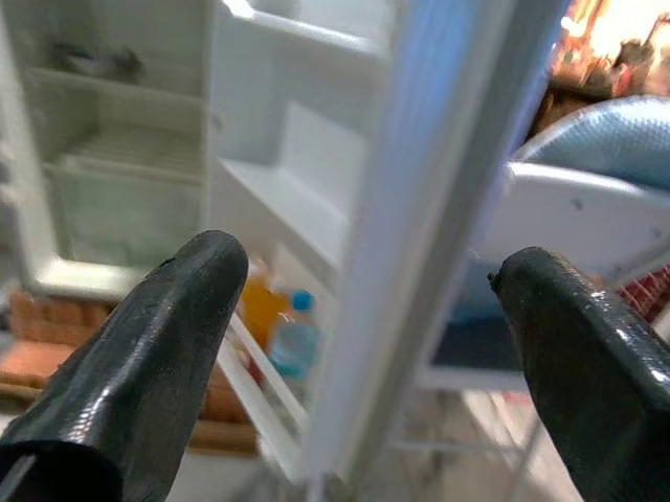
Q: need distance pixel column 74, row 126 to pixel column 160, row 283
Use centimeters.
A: About 98.7 cm
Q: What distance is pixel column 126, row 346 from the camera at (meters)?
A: About 0.060 m
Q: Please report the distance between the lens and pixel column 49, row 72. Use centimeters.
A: About 75.5 cm
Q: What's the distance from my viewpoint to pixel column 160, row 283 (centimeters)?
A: About 7.5 cm
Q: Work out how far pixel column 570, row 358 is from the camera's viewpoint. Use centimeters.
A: About 7.3 cm
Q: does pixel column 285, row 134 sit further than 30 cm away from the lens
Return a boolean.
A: True
